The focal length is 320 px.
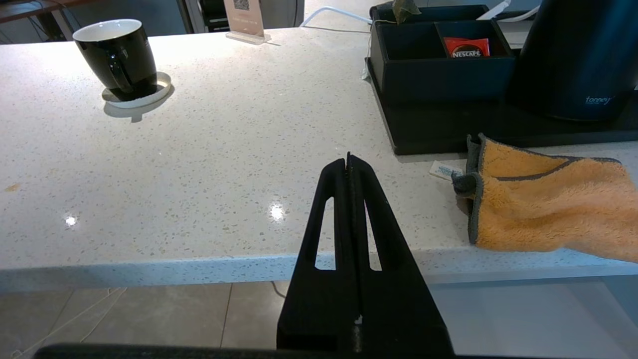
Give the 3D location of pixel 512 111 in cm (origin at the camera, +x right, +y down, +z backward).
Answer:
(23.9, -8.8, -40.1)

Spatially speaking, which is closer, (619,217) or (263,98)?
(619,217)

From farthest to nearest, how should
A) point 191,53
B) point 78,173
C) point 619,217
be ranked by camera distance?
point 191,53 > point 78,173 > point 619,217

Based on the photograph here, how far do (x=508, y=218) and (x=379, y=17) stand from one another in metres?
0.326

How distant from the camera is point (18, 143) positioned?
40.4 cm

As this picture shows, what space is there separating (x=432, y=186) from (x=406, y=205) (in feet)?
0.119

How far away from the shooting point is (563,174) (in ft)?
0.968

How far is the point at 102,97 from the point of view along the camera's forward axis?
47.1 cm

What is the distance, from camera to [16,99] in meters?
0.496

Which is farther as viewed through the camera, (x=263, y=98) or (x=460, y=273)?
(x=263, y=98)

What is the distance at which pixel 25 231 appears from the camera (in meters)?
0.294

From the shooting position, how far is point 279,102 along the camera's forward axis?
43.1 cm

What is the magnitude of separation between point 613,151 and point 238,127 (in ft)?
1.393

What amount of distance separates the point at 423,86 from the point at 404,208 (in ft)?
0.623

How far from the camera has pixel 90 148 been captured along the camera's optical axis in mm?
385

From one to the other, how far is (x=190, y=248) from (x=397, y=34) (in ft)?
1.205

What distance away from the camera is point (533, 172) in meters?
0.313

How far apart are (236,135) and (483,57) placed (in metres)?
0.309

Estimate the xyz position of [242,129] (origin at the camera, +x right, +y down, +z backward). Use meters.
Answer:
(-0.095, -0.064, -0.391)

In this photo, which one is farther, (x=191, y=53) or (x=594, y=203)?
(x=191, y=53)

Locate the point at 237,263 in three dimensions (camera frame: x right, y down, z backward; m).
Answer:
(-0.068, 0.066, -0.261)

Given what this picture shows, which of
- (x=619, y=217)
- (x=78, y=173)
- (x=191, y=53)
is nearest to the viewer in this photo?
(x=619, y=217)

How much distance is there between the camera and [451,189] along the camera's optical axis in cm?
29.8
